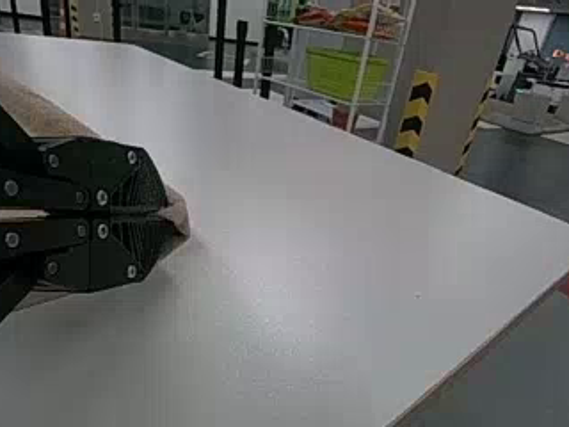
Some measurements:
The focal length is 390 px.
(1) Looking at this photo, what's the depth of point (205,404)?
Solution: 15 centimetres
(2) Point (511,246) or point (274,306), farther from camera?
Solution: point (511,246)
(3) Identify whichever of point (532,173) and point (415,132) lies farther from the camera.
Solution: point (532,173)
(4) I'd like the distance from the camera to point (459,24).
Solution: 211 centimetres
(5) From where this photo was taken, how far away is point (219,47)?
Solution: 234 centimetres
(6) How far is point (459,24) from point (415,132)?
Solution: 64 centimetres
